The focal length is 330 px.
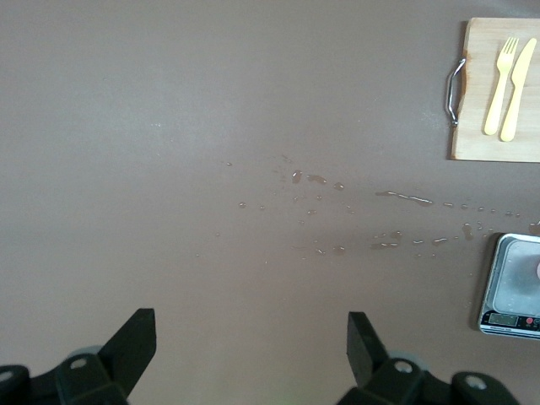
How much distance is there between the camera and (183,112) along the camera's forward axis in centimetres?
58.9

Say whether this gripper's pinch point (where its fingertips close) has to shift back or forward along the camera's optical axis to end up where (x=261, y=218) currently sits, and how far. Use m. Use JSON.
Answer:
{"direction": "forward", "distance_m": 0.457}

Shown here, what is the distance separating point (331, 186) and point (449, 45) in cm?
31.9

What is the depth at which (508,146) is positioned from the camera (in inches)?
22.83

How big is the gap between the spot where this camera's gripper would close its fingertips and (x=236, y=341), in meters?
0.546

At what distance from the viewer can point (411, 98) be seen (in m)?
0.583

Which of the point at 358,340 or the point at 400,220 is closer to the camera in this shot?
the point at 358,340

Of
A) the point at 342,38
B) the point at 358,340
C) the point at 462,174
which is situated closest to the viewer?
the point at 358,340

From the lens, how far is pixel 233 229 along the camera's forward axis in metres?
0.625

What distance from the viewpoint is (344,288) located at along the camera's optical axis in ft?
2.113

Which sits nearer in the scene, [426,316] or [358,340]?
[358,340]

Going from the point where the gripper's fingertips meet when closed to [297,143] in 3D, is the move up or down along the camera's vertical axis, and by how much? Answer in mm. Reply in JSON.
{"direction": "up", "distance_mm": 177}

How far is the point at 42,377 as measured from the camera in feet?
0.348

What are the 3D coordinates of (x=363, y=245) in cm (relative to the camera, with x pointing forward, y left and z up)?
(62.9, -17.4, -7.7)

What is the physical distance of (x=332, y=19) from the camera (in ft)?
1.844

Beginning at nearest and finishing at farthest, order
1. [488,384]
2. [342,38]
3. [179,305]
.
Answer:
[488,384], [342,38], [179,305]

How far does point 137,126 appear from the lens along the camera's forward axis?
0.594 metres

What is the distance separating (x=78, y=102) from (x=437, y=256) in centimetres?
73.1

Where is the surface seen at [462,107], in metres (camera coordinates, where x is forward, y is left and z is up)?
(0.571, -0.335, 0.173)

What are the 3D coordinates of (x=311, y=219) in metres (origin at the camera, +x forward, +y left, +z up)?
(0.621, -0.074, -0.026)

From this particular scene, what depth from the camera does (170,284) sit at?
2.114 ft

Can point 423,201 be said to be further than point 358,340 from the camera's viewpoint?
Yes

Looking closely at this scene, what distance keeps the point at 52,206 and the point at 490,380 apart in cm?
71.5

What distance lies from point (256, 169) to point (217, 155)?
0.077 m

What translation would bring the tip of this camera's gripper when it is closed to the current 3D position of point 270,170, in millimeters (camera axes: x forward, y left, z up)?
(442, -6, 129)

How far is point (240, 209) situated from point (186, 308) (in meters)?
0.230

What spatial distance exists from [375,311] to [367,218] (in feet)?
0.633
